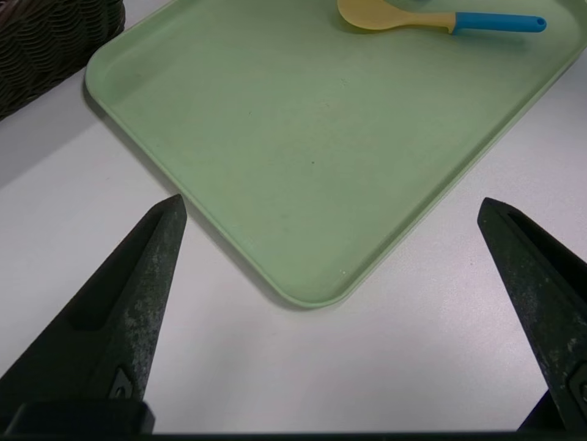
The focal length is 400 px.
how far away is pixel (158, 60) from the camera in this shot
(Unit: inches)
12.8 inches
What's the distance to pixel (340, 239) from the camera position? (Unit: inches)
11.2 inches
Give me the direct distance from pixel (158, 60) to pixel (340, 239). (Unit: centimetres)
20.9 centimetres
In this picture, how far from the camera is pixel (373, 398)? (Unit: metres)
0.255 metres
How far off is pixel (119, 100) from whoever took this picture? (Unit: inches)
12.3 inches
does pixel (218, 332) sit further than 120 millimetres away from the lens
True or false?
True
